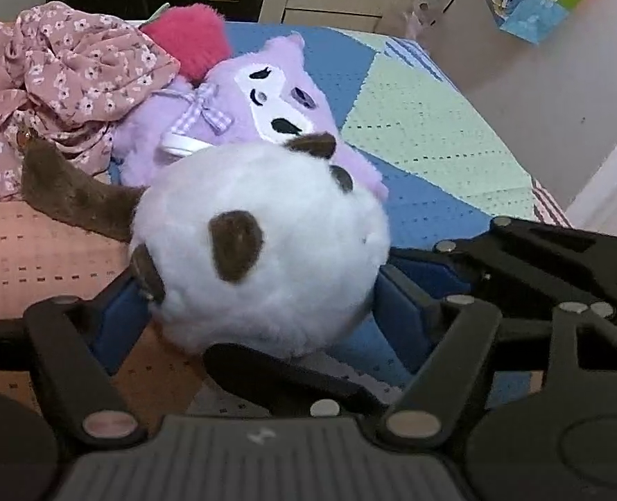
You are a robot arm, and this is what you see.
Q: At which pixel can you see a pink fuzzy toy, and how far away, in millimeters? Write 'not visible' for anything that's not in the picture.
A: <194, 39>, 228 millimetres
Q: Can you tell me which is farther away, the floral cloth or the spot at <198, 253>? Write 'not visible' for anything that's not in the picture.
A: floral cloth
Q: Find a patchwork bed cover. Give the pixel, then the depth in millimeters. Write 'not visible' for anything that's not in the picture.
A: <426, 115>, 316 millimetres
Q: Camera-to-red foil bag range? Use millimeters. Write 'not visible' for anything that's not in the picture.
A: not visible
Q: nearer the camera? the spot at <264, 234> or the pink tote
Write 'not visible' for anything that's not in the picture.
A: not visible
Q: Point to a purple plush. Write 'not visible' for anything that's not in the picture.
A: <253, 101>
Q: How far is the spot at <247, 68> from where the picture was taken? Use millimeters.
A: 224
